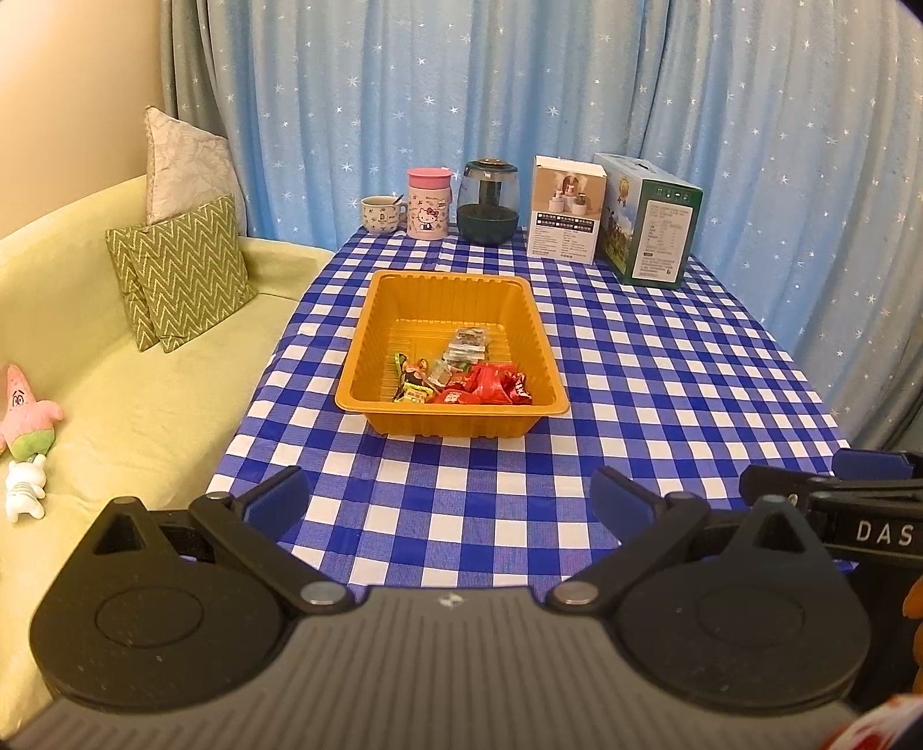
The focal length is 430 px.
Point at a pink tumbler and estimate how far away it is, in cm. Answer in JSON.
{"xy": [427, 183], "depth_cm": 79.3}
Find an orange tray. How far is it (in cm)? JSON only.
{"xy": [411, 311], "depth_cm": 59.7}
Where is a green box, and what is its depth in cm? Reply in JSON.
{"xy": [649, 209], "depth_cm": 64.6}
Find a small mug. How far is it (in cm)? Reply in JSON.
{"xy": [382, 214], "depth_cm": 83.7}
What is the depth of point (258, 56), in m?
0.978
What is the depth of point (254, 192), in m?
1.298
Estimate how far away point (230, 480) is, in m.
0.370
